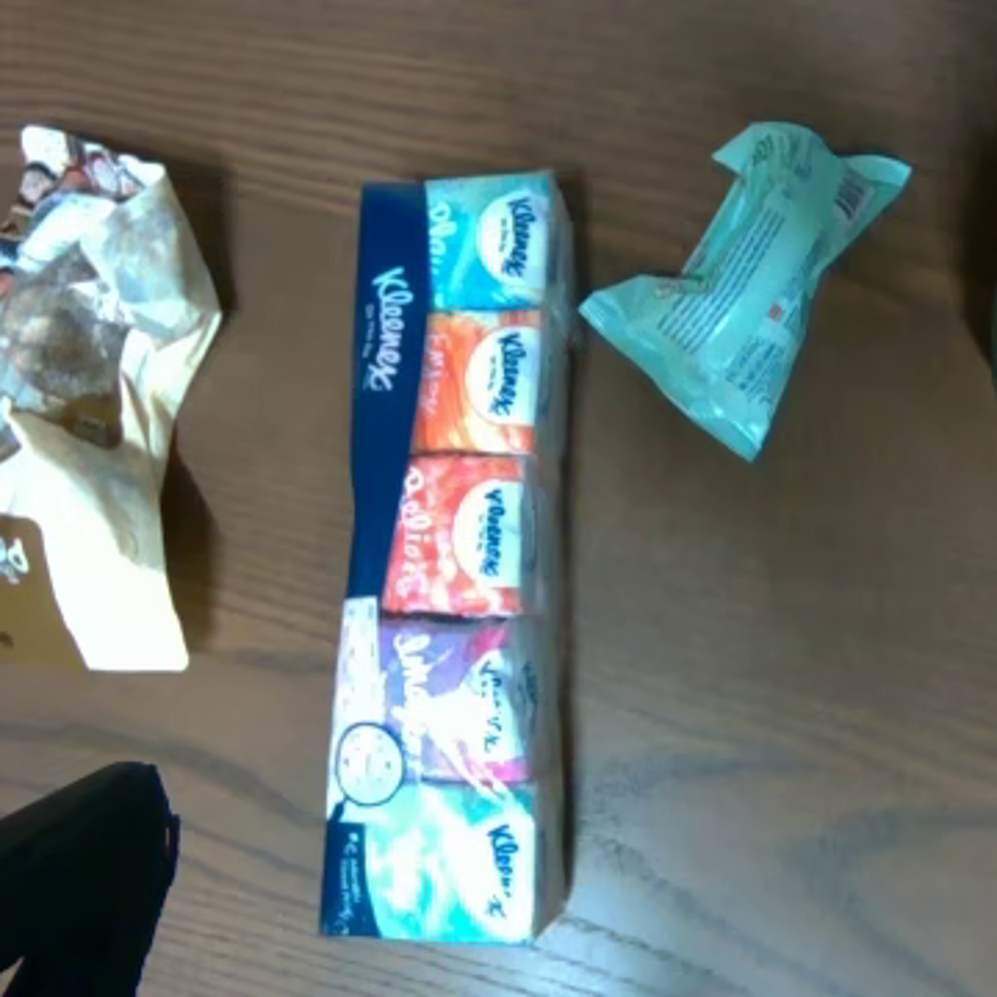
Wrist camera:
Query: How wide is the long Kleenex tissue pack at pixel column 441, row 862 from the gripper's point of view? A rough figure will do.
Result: 0.07 m
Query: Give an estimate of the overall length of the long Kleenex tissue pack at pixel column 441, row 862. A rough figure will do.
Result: 0.26 m
